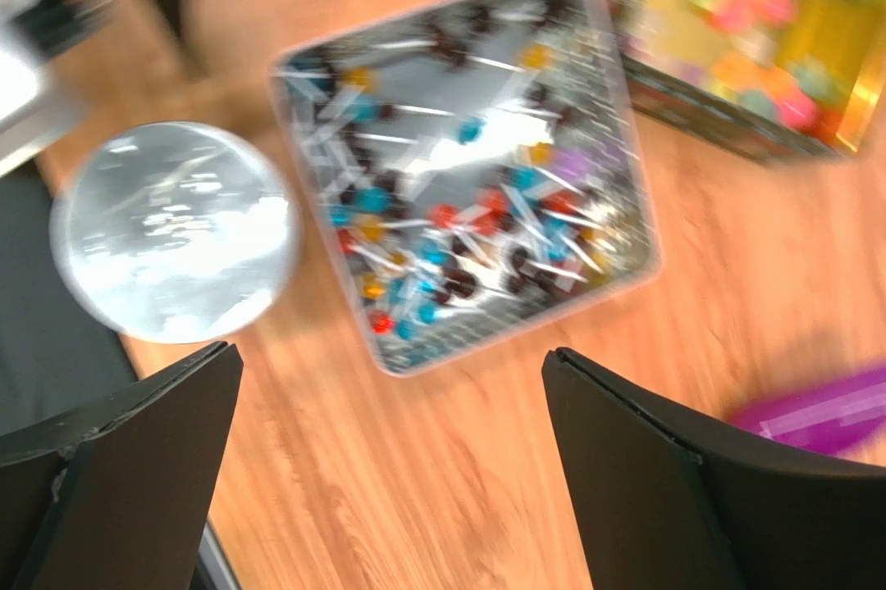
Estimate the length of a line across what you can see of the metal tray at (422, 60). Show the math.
Actual span ≈ 18.3 cm
Opposite edges: (319, 224), (628, 108)
Apparent span = √((628 - 319)² + (224 - 108)²) = 330 px
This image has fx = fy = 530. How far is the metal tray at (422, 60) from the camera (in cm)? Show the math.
Distance = focal length · actual span / apparent span = 530 · 18.3 / 330 = 29.4 cm
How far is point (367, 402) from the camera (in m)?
0.33
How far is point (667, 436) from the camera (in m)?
0.08
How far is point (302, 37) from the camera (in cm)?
29.0
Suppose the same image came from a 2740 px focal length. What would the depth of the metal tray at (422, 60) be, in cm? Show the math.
Distance = focal length · actual span / apparent span = 2740 · 18.3 / 330 = 151.9 cm
